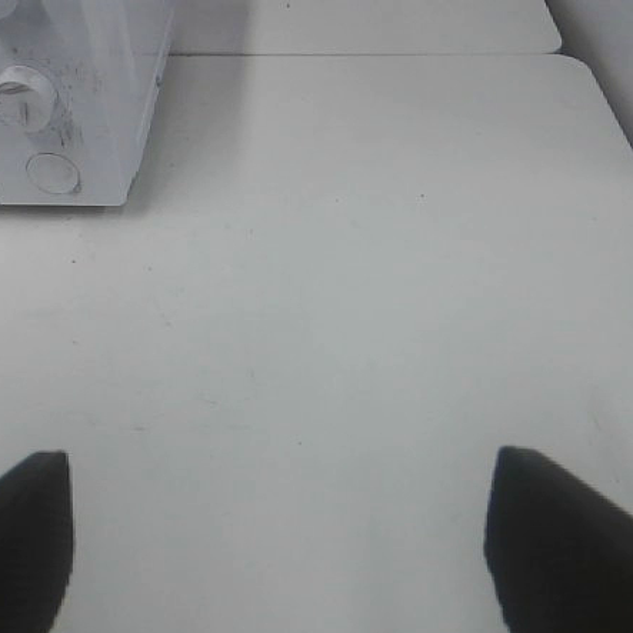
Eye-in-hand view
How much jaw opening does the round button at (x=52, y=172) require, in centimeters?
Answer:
About 3.6 cm
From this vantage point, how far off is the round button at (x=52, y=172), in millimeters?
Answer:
About 502 mm
